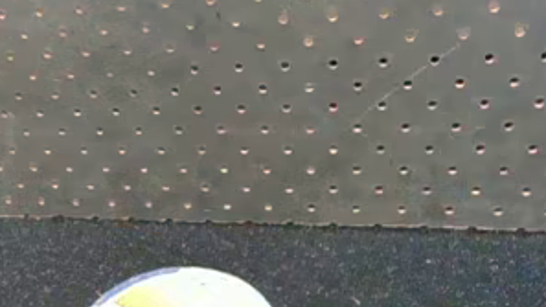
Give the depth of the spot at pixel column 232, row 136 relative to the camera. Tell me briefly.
Maybe 367mm.
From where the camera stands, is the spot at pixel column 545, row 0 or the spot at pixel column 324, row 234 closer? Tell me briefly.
That would be the spot at pixel column 545, row 0.
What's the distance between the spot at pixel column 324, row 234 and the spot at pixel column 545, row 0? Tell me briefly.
It comes to 169mm.
